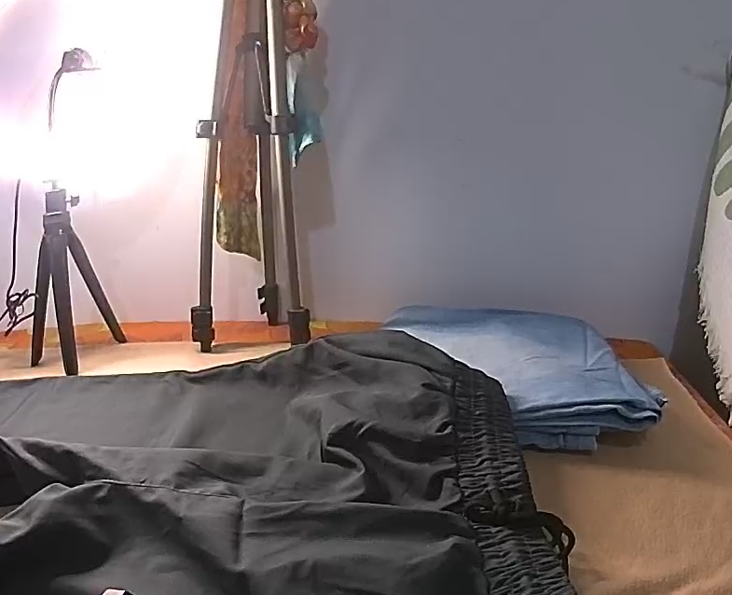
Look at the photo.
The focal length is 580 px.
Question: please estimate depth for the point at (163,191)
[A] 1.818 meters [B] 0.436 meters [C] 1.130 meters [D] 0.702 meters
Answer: [D] 0.702 meters

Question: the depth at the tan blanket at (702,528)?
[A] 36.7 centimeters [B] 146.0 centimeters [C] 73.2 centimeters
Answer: [A] 36.7 centimeters

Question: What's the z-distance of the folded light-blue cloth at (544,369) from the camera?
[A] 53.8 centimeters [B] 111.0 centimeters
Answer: [A] 53.8 centimeters

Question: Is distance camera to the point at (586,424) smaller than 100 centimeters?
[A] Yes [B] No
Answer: [A] Yes

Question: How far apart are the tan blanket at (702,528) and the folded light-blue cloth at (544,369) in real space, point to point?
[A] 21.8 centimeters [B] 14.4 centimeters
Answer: [A] 21.8 centimeters

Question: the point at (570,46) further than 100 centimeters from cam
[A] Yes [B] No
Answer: [B] No

